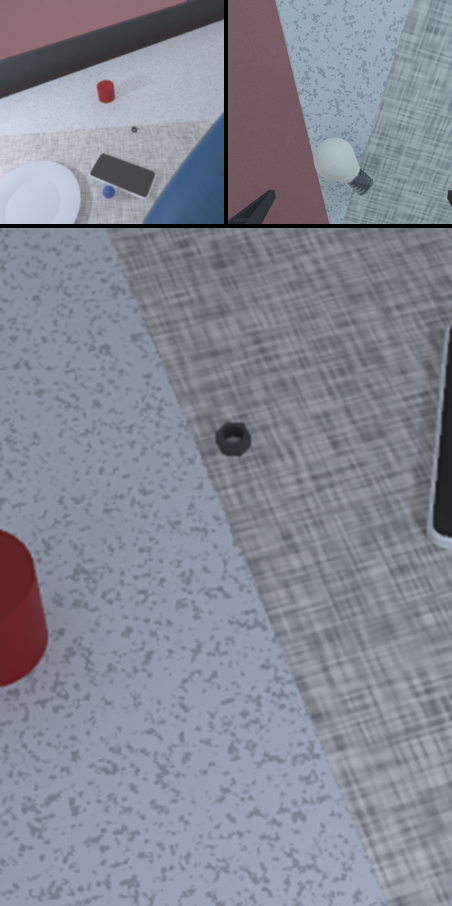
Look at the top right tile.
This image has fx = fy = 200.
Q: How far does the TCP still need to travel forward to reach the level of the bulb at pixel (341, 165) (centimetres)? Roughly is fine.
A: Still 2 centimetres.
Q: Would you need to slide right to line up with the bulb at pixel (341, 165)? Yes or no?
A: no
